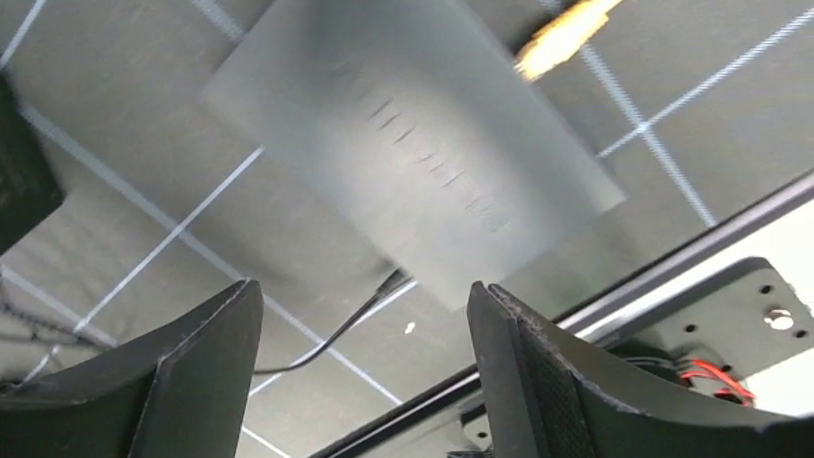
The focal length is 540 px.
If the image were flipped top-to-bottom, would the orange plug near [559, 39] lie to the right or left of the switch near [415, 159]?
Right.

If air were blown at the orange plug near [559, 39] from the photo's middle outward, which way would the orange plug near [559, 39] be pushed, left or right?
Right.

